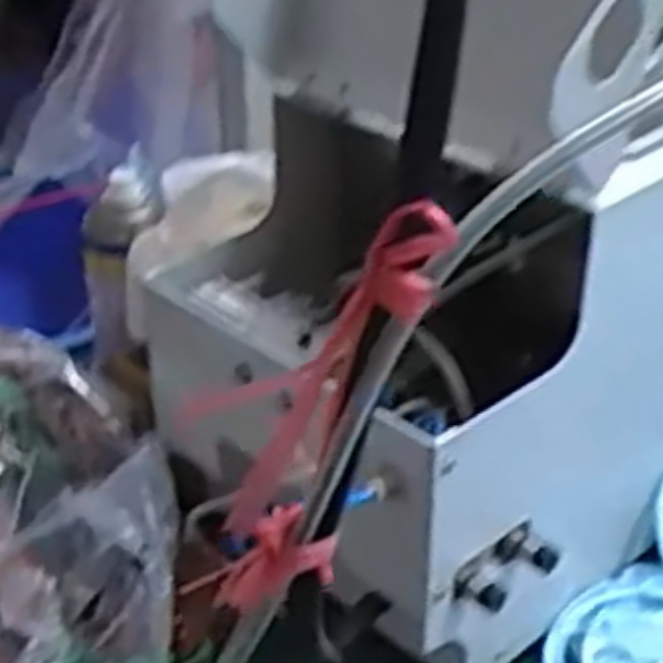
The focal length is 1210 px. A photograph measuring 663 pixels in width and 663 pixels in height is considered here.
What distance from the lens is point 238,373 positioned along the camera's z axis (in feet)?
2.03

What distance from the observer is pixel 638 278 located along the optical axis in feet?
1.95

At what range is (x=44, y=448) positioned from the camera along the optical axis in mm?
717

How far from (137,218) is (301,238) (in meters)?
0.16

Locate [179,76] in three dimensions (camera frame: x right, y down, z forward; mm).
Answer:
(-112, -187, 893)

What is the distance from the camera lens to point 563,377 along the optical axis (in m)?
0.58

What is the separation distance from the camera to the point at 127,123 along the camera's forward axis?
2.984ft

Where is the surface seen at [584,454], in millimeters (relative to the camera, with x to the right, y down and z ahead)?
(128, 62, 626)

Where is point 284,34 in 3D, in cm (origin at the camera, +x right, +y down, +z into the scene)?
(-2.5, -15.5, 64.2)

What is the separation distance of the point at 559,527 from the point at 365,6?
0.932 feet

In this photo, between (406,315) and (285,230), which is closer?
(406,315)

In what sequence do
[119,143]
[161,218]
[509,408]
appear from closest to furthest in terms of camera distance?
[509,408] → [161,218] → [119,143]

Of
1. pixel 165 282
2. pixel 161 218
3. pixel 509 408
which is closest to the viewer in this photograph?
pixel 509 408

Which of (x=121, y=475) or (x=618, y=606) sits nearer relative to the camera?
(x=121, y=475)

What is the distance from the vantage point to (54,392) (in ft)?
2.38

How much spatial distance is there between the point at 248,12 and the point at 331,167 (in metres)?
0.10

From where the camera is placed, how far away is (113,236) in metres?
0.79

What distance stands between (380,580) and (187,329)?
6.50 inches

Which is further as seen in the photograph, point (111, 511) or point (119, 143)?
point (119, 143)

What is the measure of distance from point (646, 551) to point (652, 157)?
27.0 cm

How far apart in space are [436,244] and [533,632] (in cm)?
36.4

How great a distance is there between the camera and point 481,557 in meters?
0.61

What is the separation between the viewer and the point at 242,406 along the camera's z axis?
0.64m
